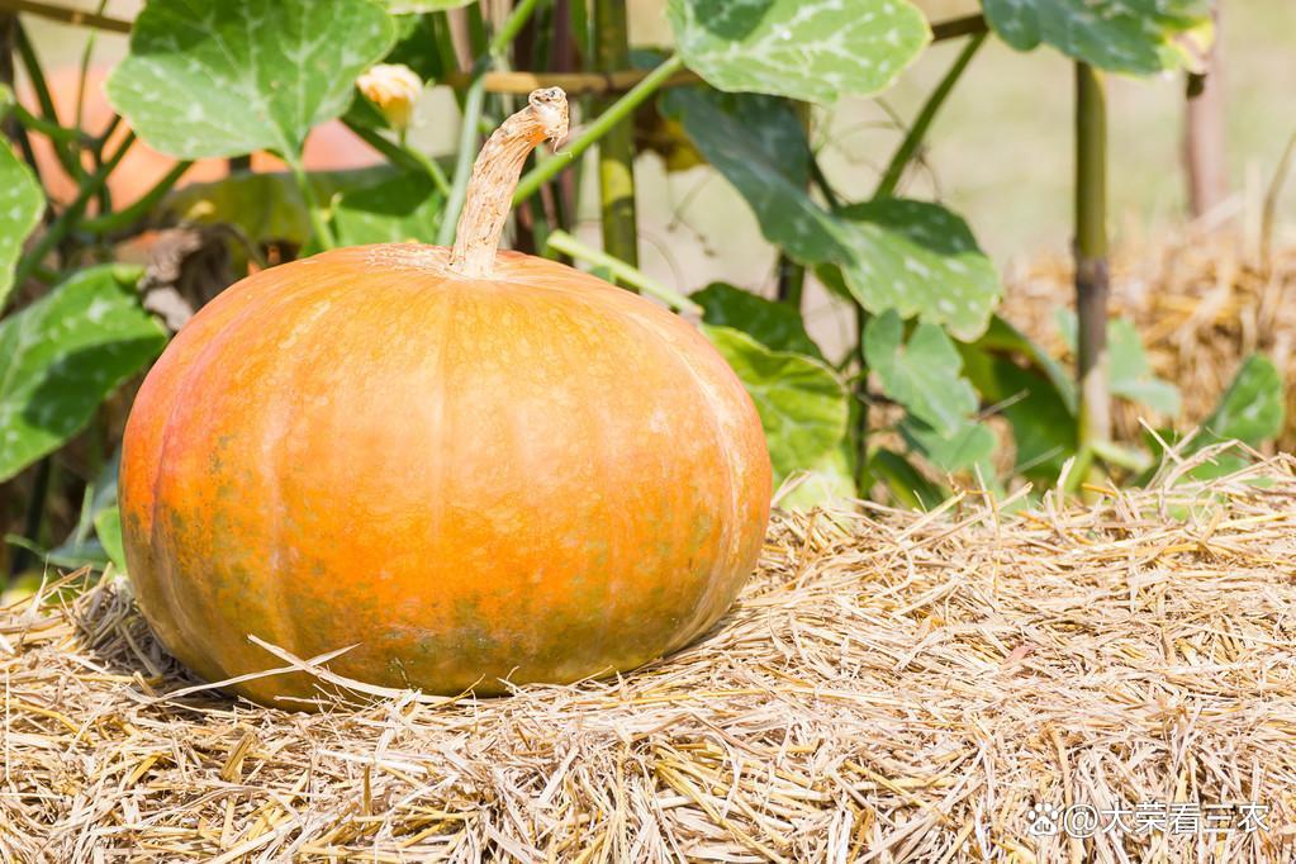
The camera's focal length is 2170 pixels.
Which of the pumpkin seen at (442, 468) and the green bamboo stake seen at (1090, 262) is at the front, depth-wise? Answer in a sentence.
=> The nearer one is the pumpkin.
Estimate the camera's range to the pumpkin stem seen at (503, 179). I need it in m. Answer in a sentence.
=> I'd say 1.041 meters.
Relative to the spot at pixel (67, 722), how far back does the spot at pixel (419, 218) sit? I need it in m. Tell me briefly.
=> 0.310 meters, approximately.
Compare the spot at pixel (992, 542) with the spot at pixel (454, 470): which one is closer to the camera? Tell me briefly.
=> The spot at pixel (454, 470), by the look of it.
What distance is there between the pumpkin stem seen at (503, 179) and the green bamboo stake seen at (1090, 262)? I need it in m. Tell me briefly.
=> Approximately 0.533 meters.
